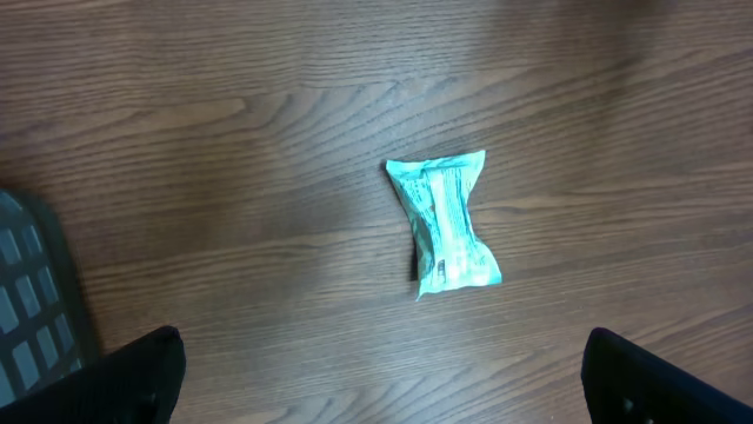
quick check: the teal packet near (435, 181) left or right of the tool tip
right
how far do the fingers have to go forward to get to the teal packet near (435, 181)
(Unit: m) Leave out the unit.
0.244
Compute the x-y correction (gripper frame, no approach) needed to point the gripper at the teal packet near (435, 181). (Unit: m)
0.051 to the right, then 0.051 down
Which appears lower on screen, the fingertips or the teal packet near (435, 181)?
the fingertips
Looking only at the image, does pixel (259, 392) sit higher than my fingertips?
no
